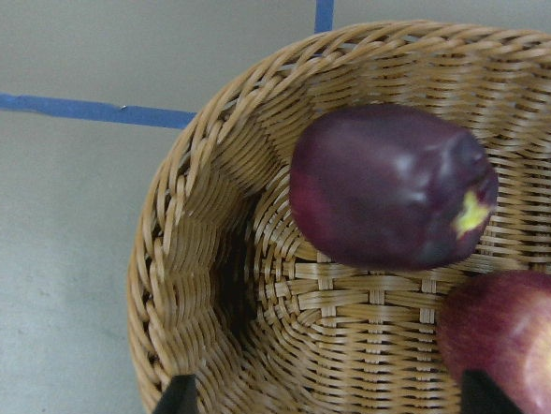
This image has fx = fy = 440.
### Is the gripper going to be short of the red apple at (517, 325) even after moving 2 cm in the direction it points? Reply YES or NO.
YES

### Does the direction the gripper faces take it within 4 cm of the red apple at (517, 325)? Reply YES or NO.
NO

